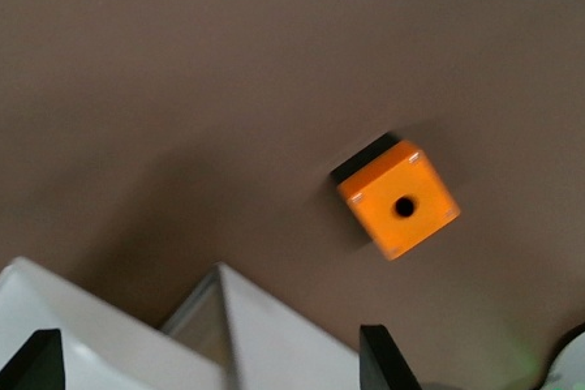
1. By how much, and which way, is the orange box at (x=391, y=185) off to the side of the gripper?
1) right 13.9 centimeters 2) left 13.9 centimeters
1) right 13.9 centimeters
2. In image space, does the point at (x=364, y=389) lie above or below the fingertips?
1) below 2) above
1) below
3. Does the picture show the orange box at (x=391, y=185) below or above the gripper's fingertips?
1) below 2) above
2) above
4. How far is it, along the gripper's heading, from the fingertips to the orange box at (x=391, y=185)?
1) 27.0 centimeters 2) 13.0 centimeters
1) 27.0 centimeters
